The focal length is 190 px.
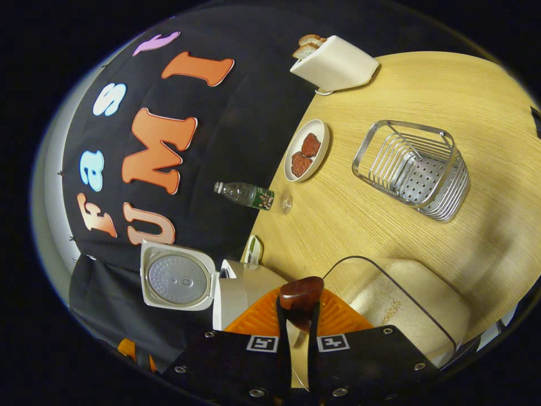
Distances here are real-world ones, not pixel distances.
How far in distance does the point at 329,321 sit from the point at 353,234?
0.218 m

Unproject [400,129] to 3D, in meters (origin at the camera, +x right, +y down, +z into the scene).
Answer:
(0.201, -0.137, 0.212)

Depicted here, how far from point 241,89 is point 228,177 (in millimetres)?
416

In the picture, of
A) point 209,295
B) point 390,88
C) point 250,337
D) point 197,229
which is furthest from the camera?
point 197,229

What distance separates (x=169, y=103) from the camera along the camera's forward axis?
52.6 centimetres

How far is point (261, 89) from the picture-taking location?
57.7cm

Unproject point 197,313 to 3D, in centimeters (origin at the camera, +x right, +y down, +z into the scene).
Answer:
(-44.7, 69.6, 79.3)

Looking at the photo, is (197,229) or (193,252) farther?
(197,229)

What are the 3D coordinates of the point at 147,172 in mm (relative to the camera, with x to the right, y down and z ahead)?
(-531, -149, 637)

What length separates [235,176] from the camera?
0.746 metres

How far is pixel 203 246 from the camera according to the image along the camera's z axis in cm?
89.1

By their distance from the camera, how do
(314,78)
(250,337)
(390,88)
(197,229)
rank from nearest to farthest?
(250,337) → (390,88) → (314,78) → (197,229)

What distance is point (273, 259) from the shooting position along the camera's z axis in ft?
1.756

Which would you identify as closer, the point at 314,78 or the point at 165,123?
the point at 314,78

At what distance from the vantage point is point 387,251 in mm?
196

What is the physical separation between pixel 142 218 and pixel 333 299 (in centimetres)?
92.7

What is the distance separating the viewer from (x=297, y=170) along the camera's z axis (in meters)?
0.508

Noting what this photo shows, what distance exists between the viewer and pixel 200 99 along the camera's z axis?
0.553 metres

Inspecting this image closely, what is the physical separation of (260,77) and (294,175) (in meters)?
0.478

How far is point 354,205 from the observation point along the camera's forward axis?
285 millimetres

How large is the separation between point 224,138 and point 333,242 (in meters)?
0.588

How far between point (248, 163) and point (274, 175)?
4.96 inches

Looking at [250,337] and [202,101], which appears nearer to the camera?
[250,337]
